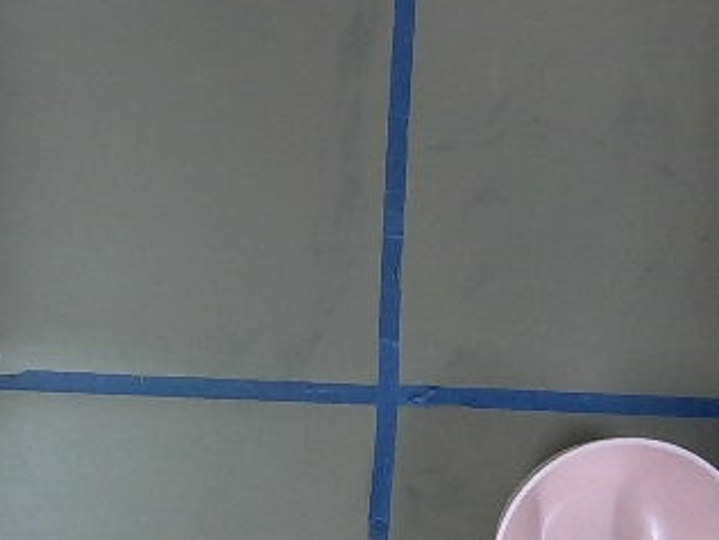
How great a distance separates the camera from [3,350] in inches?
19.37

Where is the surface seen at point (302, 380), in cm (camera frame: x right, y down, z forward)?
(-2.7, 5.3, 50.0)

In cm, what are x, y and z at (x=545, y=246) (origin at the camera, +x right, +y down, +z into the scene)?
(8.8, -1.1, 50.5)

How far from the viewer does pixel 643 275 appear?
0.508 m

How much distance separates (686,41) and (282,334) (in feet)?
0.771

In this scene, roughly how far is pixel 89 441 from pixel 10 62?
7.11 inches

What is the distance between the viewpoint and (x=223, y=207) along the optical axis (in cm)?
49.7

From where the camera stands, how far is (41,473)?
49.3cm

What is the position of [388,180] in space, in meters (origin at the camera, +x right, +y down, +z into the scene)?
(0.014, -0.042, 0.501)

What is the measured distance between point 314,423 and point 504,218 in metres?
0.133

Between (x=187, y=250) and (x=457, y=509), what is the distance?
17.9 centimetres

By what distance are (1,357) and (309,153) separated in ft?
0.572

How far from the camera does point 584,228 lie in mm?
506

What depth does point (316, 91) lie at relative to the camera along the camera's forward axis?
0.499 meters

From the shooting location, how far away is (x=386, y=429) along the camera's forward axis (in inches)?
19.78

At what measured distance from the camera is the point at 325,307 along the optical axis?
0.500 m

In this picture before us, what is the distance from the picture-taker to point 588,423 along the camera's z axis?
50.8cm

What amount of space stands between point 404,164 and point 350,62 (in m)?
0.054
